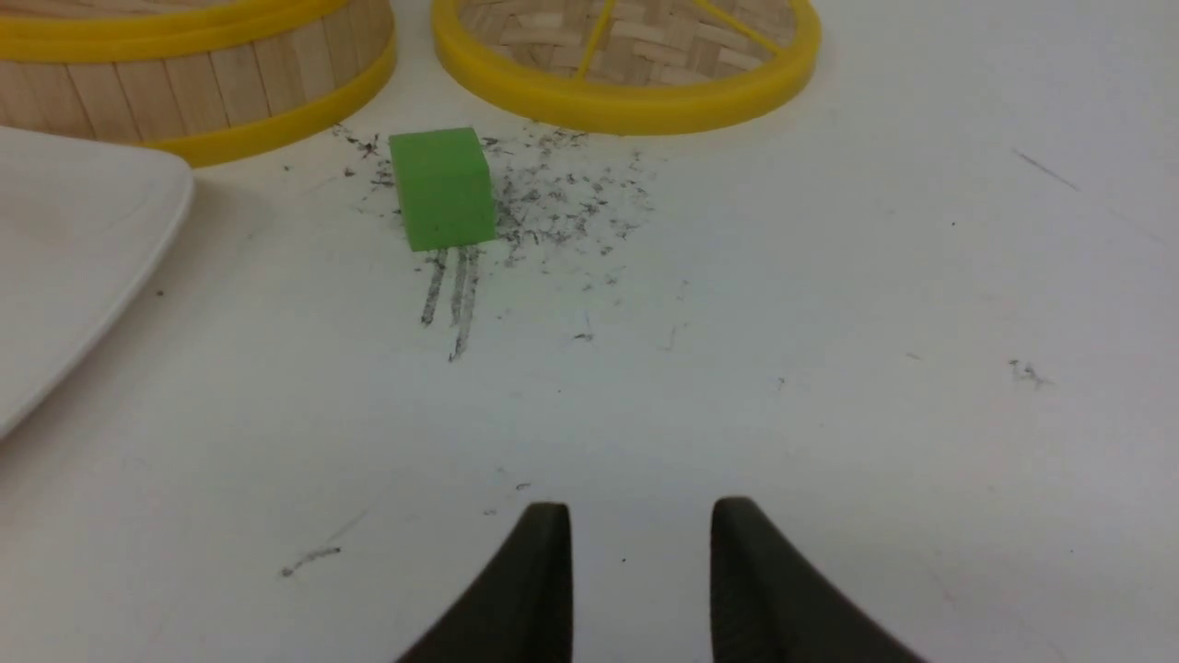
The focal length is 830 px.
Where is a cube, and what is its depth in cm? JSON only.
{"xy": [439, 164], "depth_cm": 32.7}
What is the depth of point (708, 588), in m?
0.237
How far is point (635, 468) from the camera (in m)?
0.266
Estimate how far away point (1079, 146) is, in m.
0.429
